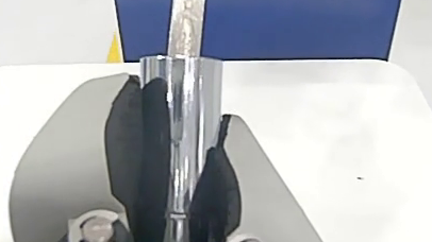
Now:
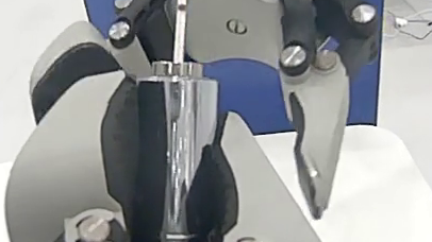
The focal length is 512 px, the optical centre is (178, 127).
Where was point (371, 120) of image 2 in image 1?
[385, 57]
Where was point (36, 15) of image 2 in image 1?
out of view
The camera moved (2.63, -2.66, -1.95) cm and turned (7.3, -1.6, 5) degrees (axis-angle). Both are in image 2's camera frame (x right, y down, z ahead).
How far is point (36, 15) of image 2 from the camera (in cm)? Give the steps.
Match in image 1: out of view, so can't triangulate
Estimated depth ≈ 318.0 cm
